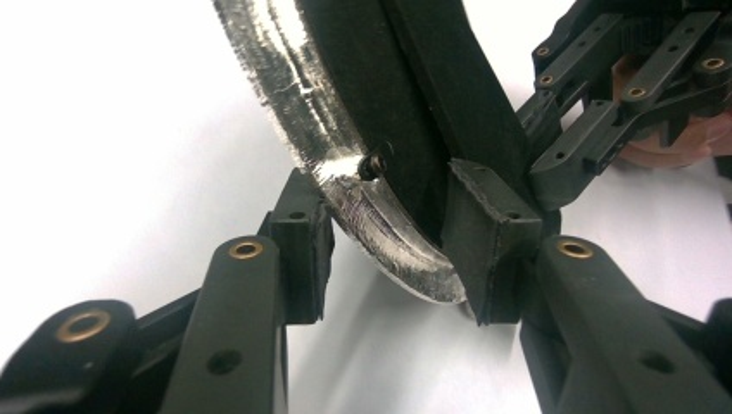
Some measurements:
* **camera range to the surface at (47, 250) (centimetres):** 13.5
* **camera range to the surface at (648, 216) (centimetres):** 20.8
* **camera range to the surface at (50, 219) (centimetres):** 14.2
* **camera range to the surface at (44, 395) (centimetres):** 4.7
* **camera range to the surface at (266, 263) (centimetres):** 7.1
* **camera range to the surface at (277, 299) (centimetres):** 6.4
